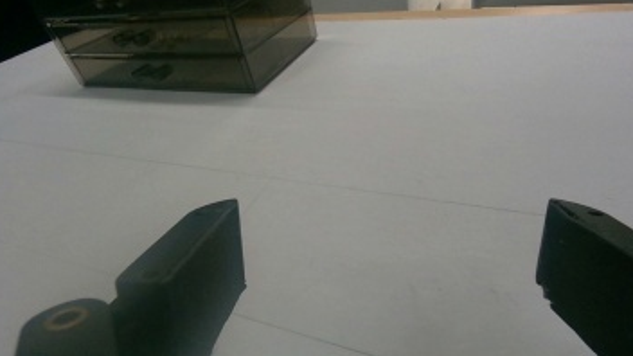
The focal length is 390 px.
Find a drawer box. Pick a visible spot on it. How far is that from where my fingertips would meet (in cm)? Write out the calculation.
Where the fingertips would meet: at (386, 221), depth ≈ 11.2 cm
Drawer box: at (178, 38), depth ≈ 33.8 cm
Ahead = object depth − fingertip depth = 33.8 − 11.2 = 22.6 cm
Right of the fingertips ≈ -16.2 cm
Down from the fingertips ≈ -14.6 cm
Straight-line distance = √(ahead² + right² + down²) = √(22.6² + (-16.2)² + (-14.6)²) = 31.4 cm
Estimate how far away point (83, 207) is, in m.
0.25
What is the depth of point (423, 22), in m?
0.43
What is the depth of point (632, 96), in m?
0.26
